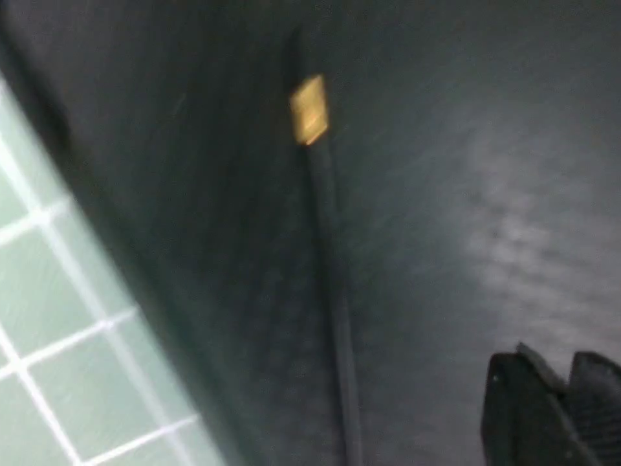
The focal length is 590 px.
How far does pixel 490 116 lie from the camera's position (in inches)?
8.45

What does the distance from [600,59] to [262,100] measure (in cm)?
12.4

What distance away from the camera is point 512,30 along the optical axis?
214mm

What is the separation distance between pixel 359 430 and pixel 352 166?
0.100 m

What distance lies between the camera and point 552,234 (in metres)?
0.215

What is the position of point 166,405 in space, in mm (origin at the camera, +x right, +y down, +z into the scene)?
(-55, 66, 227)

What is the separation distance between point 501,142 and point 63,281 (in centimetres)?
17.2

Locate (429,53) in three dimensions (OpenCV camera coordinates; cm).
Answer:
(4.4, -6.6, 21.5)

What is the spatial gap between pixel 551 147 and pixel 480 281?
0.183 feet

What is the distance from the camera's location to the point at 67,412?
0.751 feet

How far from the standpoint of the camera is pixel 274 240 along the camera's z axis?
0.722ft

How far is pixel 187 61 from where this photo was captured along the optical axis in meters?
0.220

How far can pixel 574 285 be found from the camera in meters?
0.215

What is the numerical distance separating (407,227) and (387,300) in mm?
28

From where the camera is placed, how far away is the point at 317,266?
0.721 feet

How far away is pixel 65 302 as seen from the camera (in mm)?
226

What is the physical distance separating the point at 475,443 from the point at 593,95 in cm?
13.7

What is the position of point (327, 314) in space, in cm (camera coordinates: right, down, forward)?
(0.6, 3.1, 22.0)
